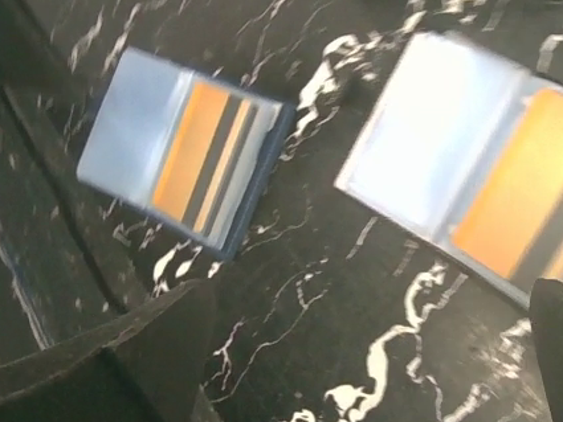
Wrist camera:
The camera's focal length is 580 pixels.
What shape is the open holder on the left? It is roughly rectangular.
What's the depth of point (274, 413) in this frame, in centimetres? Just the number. 33.3
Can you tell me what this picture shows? Two open wallet-like card holders with orange and dark striped cards lie on a black, white-veined marble-look surface, with dark gripper parts at the bottom edges.
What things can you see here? I can see two open card holders, orange and dark striped cards, a black marble-look surface and dark gripper parts.
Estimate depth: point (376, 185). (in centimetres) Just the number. 30.0
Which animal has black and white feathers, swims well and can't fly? A penguin.
